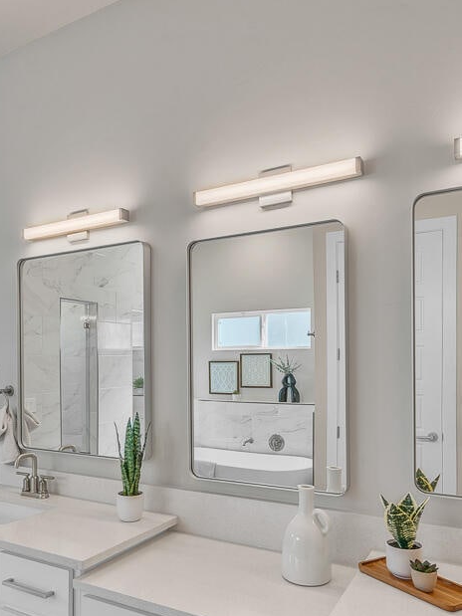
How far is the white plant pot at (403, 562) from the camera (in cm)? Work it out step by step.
Opposite edges: (396, 543), (396, 577)
True size ~ 8.2 cm
Size in pixels = 577 - 543 = 34 px
Focal length ~ 510 px
Depth = focal length * true size / size in pixels = 510 * 8.2 / 34 = 123.0 cm
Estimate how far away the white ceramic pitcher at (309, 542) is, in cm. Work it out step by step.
Opposite edges: (306, 485), (306, 586)
True size ~ 27.0 cm
Size in pixels = 586 - 485 = 101 px
Depth = focal length * true size / size in pixels = 510 * 27.0 / 101 = 136.3 cm
